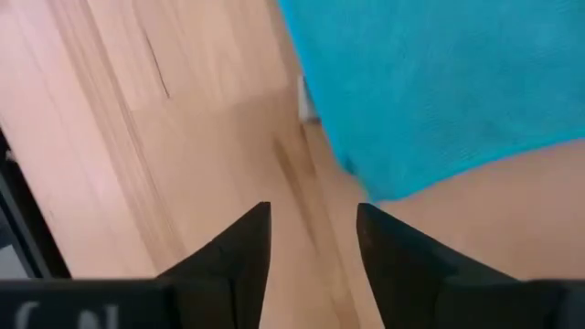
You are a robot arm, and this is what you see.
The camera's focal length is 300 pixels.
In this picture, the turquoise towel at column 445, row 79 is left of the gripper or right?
Right.
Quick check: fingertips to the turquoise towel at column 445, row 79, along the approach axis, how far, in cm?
Around 5.4 centimetres.
